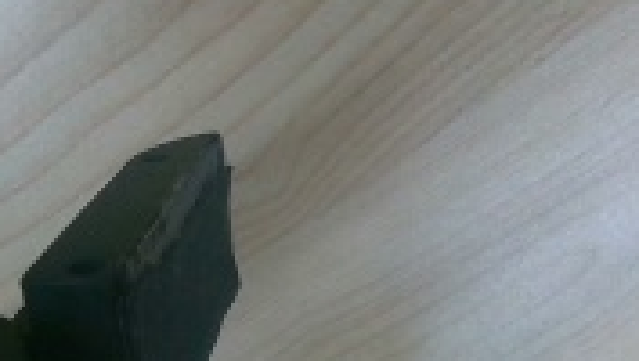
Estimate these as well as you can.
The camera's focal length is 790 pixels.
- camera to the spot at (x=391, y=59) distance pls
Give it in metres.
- Around 0.19 metres.
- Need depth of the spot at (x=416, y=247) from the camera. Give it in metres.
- About 0.20 metres from the camera.
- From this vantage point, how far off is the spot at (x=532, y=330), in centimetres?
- Somewhere near 20 centimetres.
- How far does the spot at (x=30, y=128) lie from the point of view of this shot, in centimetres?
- Roughly 20 centimetres from the viewpoint.
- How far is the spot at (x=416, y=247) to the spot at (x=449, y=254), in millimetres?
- 9 millimetres or so.
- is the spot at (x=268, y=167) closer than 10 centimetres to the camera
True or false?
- false
